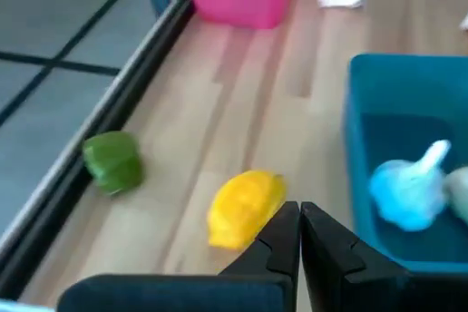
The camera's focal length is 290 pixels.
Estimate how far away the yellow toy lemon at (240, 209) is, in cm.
21.0
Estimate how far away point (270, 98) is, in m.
0.322
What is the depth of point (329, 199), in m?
0.255
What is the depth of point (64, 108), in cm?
150.9
